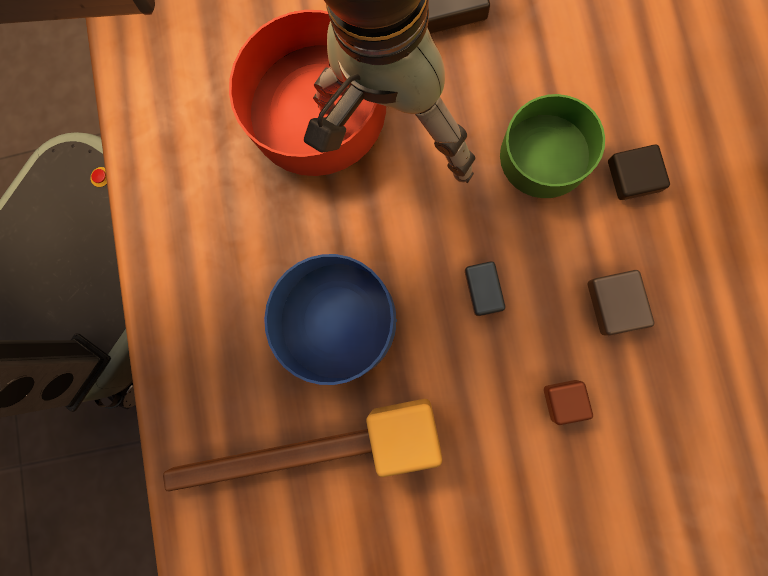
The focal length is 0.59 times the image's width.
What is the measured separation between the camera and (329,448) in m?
0.433

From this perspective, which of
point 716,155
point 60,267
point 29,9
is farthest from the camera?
point 60,267

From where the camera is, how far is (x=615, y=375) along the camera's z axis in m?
0.437

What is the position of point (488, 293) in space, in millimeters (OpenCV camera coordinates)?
(101, 5, 442)

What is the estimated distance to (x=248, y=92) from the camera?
48.6 centimetres

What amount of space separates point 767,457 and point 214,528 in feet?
1.723

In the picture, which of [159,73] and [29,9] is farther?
[159,73]

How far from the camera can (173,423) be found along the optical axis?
47.0 centimetres

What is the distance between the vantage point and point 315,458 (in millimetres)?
433

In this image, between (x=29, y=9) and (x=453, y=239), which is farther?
(x=453, y=239)

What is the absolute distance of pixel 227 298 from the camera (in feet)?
1.574

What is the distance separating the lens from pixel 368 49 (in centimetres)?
26.7

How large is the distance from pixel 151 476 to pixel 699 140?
25.39 inches

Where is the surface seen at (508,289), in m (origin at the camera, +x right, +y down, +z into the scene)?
(0.124, 0.001, 0.455)

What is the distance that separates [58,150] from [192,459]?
0.974m

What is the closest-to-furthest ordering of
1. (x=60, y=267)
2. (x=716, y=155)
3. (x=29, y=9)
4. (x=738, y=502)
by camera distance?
(x=29, y=9) → (x=738, y=502) → (x=716, y=155) → (x=60, y=267)

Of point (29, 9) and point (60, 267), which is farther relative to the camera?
point (60, 267)

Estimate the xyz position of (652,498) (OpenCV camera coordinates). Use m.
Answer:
(0.247, 0.194, 0.422)

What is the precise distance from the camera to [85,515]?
4.055 feet

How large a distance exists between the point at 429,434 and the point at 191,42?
1.621ft

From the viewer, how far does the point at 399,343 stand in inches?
18.05

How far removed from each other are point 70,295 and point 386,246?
90.6 cm

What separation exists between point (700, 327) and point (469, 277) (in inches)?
8.77
